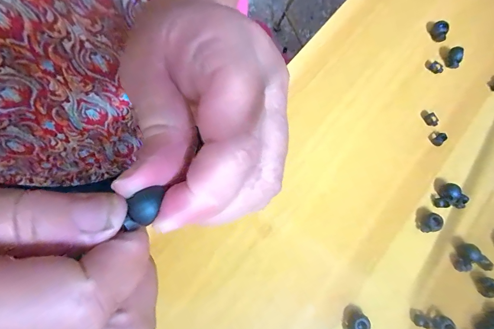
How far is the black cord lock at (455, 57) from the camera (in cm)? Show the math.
Edges: (454, 46), (454, 68)
Real size ~ 2.2 cm
Apparent size = 68 - 46 = 22 px
Focal length ~ 300 px
Depth = focal length * real size / apparent size = 300 * 2.2 / 22 = 30.0 cm
